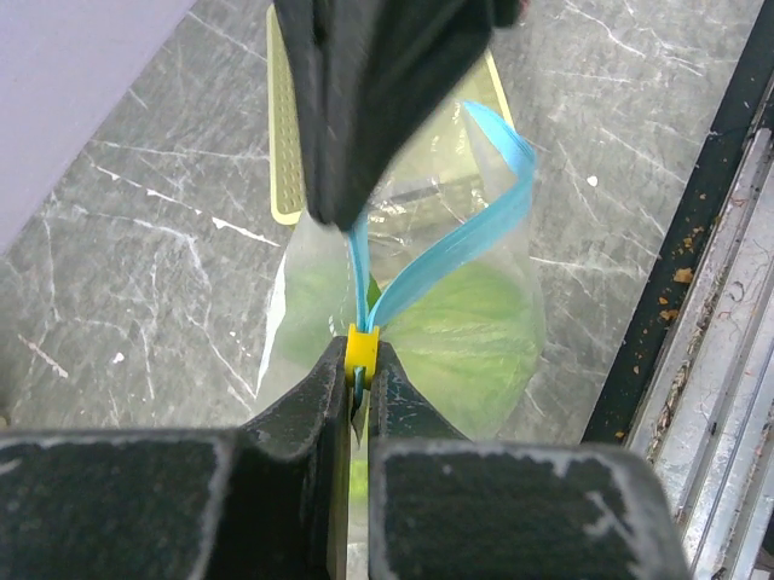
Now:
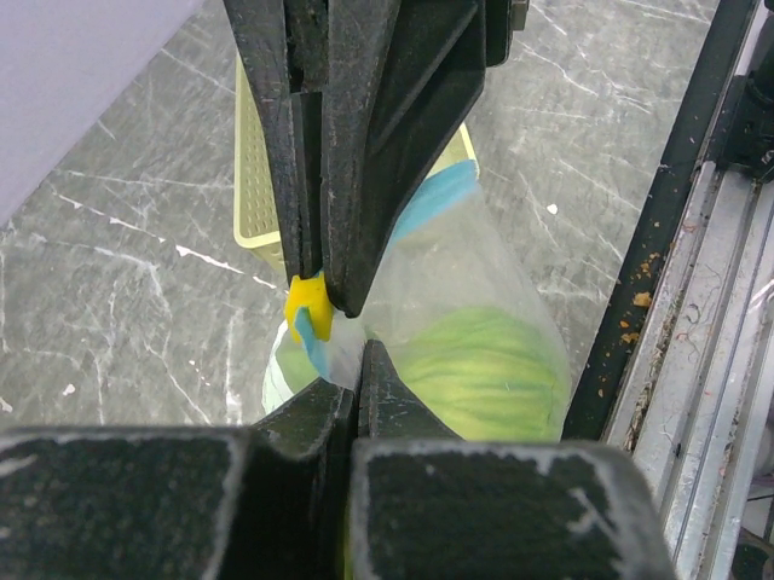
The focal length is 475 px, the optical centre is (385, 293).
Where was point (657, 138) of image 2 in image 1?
[708, 103]
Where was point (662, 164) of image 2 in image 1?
[711, 132]
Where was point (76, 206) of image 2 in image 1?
[114, 177]
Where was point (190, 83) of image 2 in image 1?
[219, 49]
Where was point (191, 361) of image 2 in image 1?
[232, 333]
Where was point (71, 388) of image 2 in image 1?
[121, 356]
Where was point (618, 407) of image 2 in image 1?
[654, 385]
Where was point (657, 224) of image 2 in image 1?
[703, 196]
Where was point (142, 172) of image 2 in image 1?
[175, 142]
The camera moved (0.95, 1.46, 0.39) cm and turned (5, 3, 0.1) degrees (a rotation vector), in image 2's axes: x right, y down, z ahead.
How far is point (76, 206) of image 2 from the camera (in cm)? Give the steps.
Match in image 1: (114, 177)
Lens distortion: small
With the camera's turn undone = (114, 177) rotated by (-5, -3, -0.1) degrees = (85, 218)
Parallax in y = 218 - 206 = 12 px
Pixels from centre = 218 - 293 = -75 px
Depth = (focal length * move down - pixels from centre * move ahead) / parallax = (475 * 1.46 - (-75) * 0.39) / 12 = (693.5 - (-29.25)) / 12 = 722.75 / 12 = 60.2 cm
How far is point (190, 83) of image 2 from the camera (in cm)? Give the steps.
Match in image 1: (219, 49)
Lens distortion: small
With the camera's turn undone = (219, 49) rotated by (-5, -3, -0.1) degrees = (197, 95)
Parallax in y = 95 - 83 = 12 px
Pixels from centre = 95 - 293 = -198 px
Depth = (focal length * move down - pixels from centre * move ahead) / parallax = (475 * 1.46 - (-198) * 0.39) / 12 = (693.5 - (-77.22)) / 12 = 770.72 / 12 = 64.2 cm
